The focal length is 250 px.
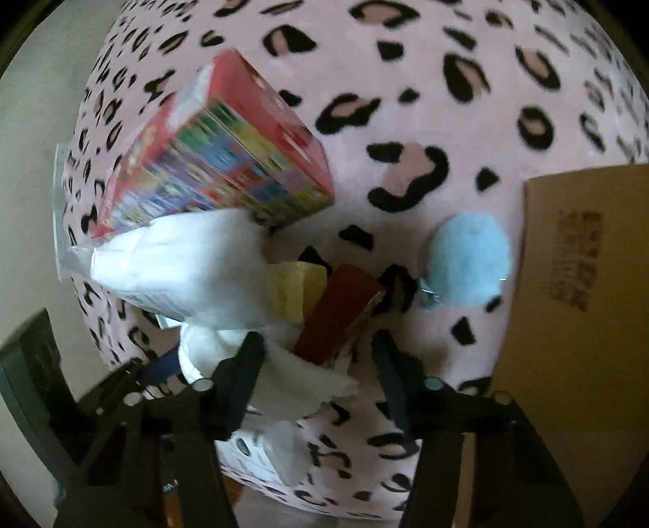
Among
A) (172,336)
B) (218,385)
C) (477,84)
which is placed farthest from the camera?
(172,336)

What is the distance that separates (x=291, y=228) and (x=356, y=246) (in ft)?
0.139

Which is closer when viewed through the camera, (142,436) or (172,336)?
(142,436)

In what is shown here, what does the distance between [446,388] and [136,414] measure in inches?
4.15

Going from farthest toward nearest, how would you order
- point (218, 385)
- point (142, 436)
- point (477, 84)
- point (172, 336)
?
1. point (172, 336)
2. point (477, 84)
3. point (218, 385)
4. point (142, 436)

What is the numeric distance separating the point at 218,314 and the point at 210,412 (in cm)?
4.5

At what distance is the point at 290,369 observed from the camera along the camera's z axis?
111 millimetres

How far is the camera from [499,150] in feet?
0.387

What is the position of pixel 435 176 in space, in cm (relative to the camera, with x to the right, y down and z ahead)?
(6.8, -5.5, 13.1)

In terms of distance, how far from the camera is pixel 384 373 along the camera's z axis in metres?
0.096

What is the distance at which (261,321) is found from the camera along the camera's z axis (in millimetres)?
115

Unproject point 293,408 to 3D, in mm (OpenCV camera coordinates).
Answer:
(-15, 74, 118)

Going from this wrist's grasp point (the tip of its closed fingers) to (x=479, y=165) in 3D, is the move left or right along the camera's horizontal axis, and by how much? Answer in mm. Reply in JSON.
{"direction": "right", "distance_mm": 97}

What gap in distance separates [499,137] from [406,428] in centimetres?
17.2

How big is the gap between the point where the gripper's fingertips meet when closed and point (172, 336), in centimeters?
15.9

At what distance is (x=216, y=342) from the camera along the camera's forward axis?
10.4cm

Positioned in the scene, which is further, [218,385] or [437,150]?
[437,150]

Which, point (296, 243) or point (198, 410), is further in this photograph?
point (296, 243)

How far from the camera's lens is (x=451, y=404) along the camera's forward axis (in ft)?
0.212

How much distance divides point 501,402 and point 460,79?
0.595 feet

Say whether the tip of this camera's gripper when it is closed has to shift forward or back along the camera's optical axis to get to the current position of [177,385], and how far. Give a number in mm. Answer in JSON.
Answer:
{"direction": "forward", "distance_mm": 86}

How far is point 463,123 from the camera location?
0.120 meters

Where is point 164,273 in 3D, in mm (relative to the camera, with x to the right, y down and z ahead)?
(-64, 2, 87)

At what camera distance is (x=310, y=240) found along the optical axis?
0.510 ft

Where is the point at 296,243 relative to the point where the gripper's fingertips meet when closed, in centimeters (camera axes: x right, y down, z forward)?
(-1.7, -5.3, 2.9)

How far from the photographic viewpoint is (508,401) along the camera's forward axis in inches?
2.27

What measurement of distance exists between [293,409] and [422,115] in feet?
0.611
